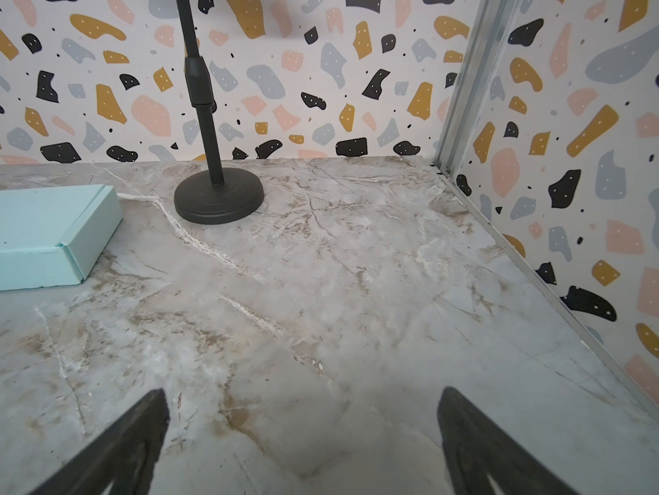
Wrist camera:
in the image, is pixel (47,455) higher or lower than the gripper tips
Pixel (47,455) is lower in the image.
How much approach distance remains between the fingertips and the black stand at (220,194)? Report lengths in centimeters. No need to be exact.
Estimated 27 cm.
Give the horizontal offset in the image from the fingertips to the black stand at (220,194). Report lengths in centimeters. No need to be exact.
10 cm to the left, approximately.
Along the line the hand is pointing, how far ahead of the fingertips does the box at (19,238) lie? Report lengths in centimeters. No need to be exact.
The box at (19,238) is 16 cm ahead.
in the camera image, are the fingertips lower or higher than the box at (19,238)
In the camera image, the fingertips appear lower than the box at (19,238).
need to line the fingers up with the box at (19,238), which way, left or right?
Left, I think.
